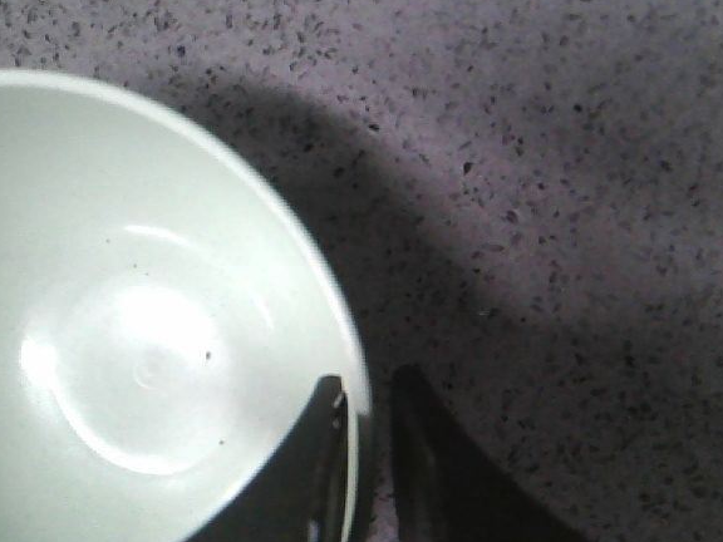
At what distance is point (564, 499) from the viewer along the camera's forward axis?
0.507 feet

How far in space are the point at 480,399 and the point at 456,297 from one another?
26 millimetres

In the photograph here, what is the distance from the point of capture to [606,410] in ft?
0.498

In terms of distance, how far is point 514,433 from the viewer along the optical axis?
0.510ft

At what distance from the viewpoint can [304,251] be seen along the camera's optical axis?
0.115 meters

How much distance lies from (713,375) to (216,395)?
12.3 cm

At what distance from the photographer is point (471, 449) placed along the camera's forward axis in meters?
0.086

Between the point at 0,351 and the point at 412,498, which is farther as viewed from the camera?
the point at 0,351

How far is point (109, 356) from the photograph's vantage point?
167 mm

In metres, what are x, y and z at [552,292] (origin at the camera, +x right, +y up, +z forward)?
(0.047, -0.005, 0.152)

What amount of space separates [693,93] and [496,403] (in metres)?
0.088

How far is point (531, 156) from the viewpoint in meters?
0.151

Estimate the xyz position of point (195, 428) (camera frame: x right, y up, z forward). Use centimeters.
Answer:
(-4.4, -4.2, 16.6)

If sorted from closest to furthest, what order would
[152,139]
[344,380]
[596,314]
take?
[344,380]
[152,139]
[596,314]

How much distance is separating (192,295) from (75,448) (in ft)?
0.175

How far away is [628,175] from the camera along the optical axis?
148 millimetres

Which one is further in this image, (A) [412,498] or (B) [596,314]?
(B) [596,314]
